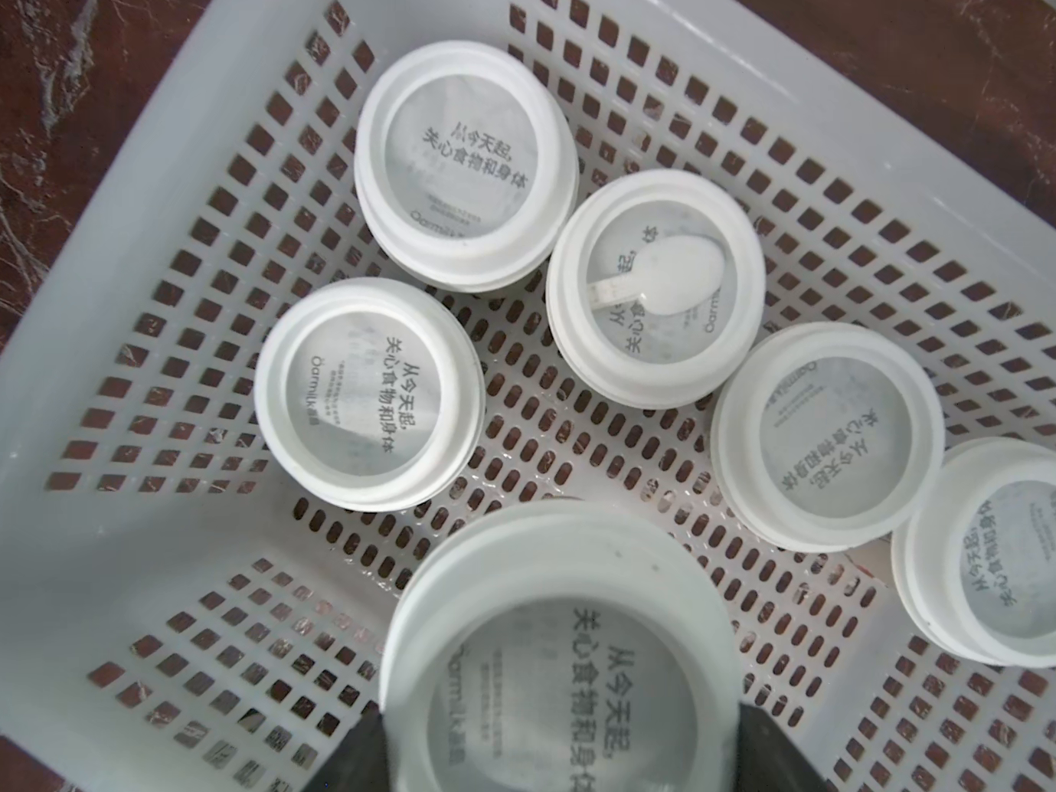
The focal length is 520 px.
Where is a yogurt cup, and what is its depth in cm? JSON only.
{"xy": [370, 383], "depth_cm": 16.9}
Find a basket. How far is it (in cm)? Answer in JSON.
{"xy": [150, 607], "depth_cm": 17.9}
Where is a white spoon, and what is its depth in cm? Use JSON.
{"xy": [676, 275], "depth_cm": 16.7}
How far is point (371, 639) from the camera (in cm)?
22.6
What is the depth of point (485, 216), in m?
0.165
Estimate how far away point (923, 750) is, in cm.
20.9
